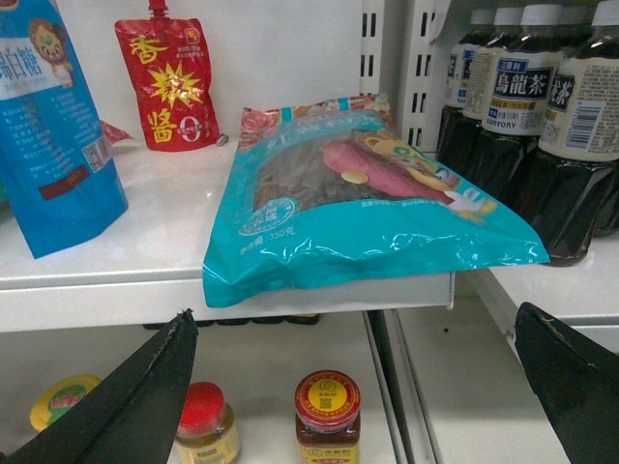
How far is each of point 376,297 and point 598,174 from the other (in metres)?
0.216

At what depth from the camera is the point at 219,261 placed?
0.235 metres

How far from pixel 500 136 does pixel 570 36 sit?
0.101 meters

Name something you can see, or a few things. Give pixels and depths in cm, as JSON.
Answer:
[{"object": "red pouch", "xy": [165, 81], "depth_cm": 46.2}, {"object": "blue bag", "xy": [48, 127], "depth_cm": 26.5}, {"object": "teal snack packet", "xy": [358, 214], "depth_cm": 24.4}]

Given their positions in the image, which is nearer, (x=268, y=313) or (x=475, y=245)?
(x=475, y=245)

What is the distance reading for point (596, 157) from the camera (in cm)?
30.0

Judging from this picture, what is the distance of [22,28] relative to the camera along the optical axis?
25.9cm

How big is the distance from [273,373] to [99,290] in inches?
14.20

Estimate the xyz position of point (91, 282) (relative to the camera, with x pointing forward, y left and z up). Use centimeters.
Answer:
(26.1, 15.3, -2.8)

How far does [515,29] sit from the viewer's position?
1.271ft

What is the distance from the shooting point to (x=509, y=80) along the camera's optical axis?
1.170 ft

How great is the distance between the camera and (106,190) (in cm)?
31.9

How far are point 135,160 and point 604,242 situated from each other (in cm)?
52.8

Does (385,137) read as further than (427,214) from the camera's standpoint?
Yes

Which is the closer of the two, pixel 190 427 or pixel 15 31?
pixel 15 31

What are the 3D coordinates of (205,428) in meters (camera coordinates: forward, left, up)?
(0.395, 0.115, -0.194)

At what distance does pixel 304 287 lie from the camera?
235mm

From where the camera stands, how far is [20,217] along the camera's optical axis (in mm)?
259
